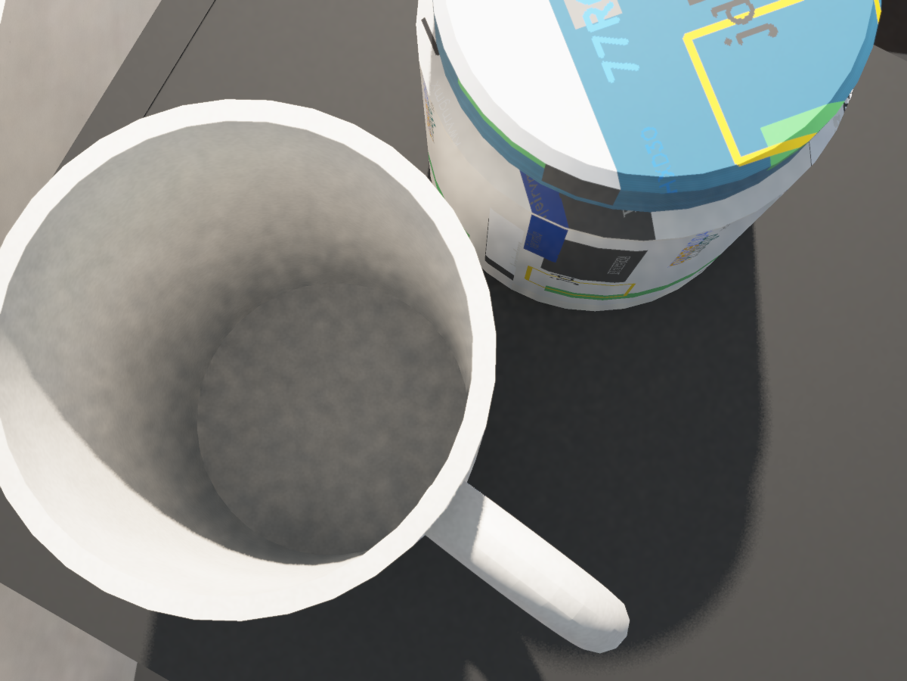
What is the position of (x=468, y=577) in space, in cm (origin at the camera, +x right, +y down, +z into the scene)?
(0.4, 5.4, 25.1)

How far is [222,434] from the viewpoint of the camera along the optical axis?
0.252m

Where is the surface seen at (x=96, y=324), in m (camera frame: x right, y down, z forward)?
(-0.059, -0.003, 0.179)

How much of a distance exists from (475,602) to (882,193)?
13.8 cm

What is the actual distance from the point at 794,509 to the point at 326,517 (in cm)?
10.8

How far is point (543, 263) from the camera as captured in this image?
0.711 ft

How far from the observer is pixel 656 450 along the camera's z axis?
254 millimetres

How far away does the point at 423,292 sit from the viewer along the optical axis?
0.220 metres

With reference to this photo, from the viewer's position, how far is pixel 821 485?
0.253 meters

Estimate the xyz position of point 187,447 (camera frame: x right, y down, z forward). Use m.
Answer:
(-0.059, 0.024, 0.240)

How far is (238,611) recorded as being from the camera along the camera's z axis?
0.453ft

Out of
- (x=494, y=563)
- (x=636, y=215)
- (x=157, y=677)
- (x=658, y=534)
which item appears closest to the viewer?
(x=494, y=563)

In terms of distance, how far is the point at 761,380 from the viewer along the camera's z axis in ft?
0.842

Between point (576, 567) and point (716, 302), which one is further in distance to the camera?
point (716, 302)

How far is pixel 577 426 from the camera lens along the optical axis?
255mm

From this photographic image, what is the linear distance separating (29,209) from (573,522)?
0.486 ft

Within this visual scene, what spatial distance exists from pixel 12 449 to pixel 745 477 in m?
0.169

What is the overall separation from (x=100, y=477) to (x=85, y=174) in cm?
5.1

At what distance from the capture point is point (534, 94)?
168 mm

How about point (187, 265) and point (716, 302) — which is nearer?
point (187, 265)

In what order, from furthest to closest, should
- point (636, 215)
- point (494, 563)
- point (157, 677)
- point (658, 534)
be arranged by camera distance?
point (157, 677)
point (658, 534)
point (636, 215)
point (494, 563)

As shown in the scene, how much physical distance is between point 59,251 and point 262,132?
1.33 inches
